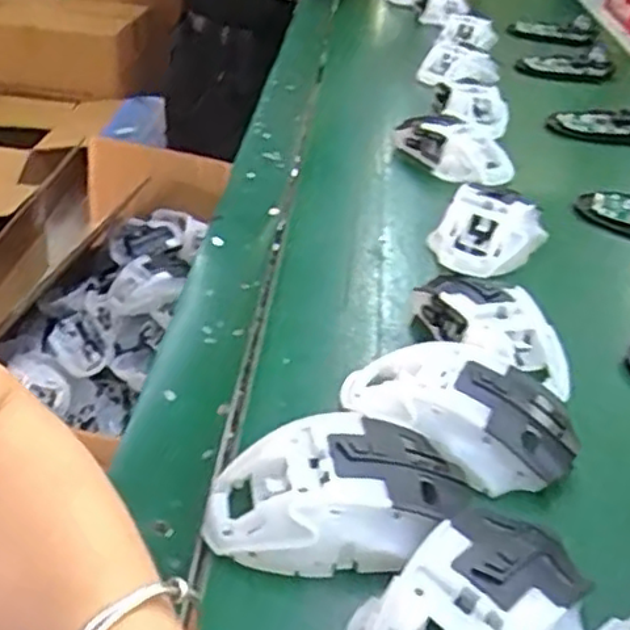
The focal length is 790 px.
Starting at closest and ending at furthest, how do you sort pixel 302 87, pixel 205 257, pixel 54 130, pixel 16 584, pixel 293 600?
1. pixel 16 584
2. pixel 293 600
3. pixel 205 257
4. pixel 302 87
5. pixel 54 130

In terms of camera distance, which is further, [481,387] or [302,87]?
[302,87]

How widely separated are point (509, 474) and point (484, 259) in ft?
0.66

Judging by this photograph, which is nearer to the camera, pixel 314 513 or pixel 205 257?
pixel 314 513

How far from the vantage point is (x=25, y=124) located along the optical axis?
1990 mm

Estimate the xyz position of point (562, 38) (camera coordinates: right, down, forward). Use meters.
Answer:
(0.323, -0.362, 1.035)

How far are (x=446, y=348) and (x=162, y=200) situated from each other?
0.75m

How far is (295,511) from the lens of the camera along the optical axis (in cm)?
33.1

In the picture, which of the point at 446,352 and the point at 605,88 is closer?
the point at 446,352

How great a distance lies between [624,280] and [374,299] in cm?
18.4

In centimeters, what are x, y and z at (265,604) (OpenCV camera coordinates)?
(-2.0, 11.9, 32.7)

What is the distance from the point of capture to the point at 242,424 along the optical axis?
0.42m

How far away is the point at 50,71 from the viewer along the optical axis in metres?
2.05

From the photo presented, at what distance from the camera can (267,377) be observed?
449 millimetres

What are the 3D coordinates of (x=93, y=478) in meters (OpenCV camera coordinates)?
(-0.087, 0.064, 0.310)

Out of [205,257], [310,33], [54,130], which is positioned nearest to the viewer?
[205,257]

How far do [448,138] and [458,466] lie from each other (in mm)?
371

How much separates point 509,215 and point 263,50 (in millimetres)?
654

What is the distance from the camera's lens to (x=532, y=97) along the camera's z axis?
3.142 feet

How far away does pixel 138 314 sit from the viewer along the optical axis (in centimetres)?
95.0

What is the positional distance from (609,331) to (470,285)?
3.71 inches

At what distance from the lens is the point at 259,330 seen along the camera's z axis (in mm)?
484

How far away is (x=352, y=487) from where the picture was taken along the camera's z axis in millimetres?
337
